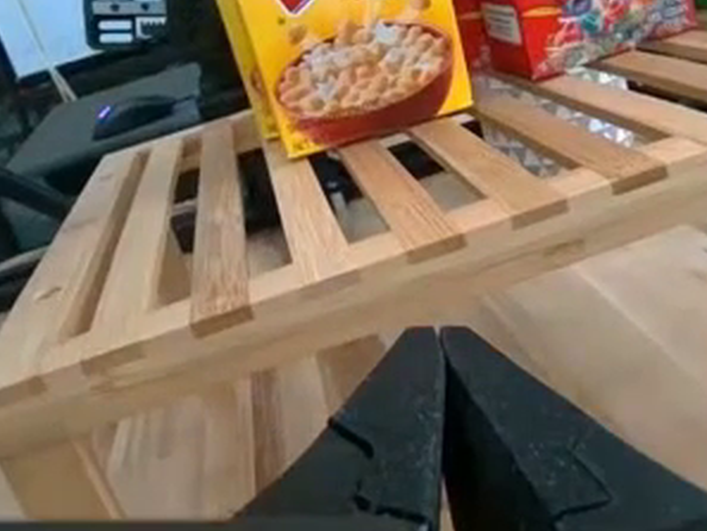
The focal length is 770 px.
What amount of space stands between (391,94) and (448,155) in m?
0.049

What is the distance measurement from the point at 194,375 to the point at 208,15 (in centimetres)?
39.3

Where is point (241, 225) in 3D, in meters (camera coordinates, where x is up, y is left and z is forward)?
(0.013, 0.034, 0.240)

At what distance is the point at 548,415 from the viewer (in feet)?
0.252

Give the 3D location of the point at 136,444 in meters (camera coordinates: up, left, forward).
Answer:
(-0.105, 0.128, 0.466)

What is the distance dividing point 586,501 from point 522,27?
262 mm

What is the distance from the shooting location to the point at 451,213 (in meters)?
0.202

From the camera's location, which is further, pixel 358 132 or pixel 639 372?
pixel 639 372

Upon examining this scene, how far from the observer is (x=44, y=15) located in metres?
2.797

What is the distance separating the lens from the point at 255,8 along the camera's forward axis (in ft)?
0.854

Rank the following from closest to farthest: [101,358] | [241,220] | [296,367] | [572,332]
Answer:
[101,358] < [241,220] < [572,332] < [296,367]

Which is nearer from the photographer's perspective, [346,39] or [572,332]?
[346,39]

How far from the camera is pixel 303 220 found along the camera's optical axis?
0.743 feet

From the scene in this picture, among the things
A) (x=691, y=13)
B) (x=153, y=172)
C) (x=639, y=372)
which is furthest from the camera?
(x=639, y=372)

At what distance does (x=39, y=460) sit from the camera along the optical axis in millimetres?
190

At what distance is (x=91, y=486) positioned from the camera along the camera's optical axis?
0.194 meters

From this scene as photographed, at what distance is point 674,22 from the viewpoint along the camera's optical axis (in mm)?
297

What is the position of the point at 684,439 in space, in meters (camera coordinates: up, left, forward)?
(-0.077, -0.147, 0.341)

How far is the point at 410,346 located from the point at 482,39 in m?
0.256

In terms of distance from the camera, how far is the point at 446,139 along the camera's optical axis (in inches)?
10.19

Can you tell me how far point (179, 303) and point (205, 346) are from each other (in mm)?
18

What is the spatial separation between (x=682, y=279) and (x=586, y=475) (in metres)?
0.428
